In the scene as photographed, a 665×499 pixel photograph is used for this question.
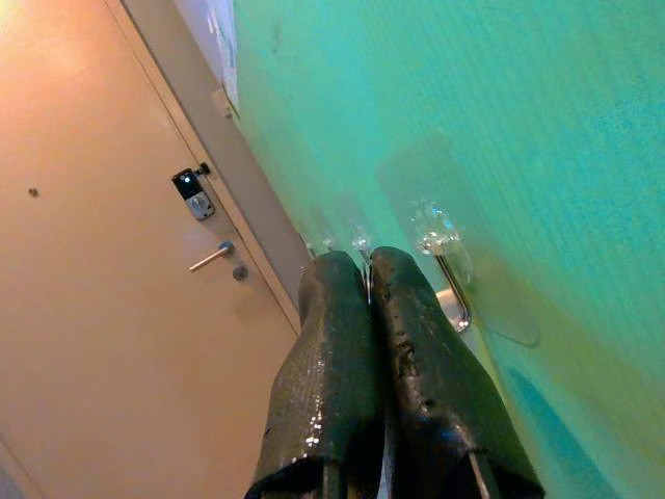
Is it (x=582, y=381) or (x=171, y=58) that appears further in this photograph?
(x=171, y=58)

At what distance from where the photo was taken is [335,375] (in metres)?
0.061

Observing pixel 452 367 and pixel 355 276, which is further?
pixel 355 276

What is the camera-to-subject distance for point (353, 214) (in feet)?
0.665

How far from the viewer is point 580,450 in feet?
0.342

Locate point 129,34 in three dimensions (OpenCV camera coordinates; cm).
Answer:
(-45.8, -47.2, 94.3)

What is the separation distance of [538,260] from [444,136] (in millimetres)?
35

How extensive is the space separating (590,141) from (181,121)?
1017 millimetres

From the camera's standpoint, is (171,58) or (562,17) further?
(171,58)

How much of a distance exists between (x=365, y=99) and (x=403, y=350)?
86 mm

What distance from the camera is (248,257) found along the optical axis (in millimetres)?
996

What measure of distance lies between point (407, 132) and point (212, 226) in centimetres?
92.0

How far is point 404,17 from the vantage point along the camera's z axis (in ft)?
0.302

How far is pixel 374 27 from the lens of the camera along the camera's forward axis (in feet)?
0.346

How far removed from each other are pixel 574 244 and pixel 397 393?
0.044m

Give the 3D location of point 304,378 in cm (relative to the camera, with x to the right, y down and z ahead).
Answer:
(-0.4, 1.9, 6.1)

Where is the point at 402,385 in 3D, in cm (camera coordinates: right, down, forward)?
(1.0, 2.1, 6.2)

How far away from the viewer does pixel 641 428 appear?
0.270 ft

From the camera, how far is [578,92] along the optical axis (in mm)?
63

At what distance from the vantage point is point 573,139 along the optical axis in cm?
6.8

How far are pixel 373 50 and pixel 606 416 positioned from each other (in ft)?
0.334

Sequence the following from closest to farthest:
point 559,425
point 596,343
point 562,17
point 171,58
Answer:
point 562,17, point 596,343, point 559,425, point 171,58

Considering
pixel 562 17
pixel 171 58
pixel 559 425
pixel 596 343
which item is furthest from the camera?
pixel 171 58
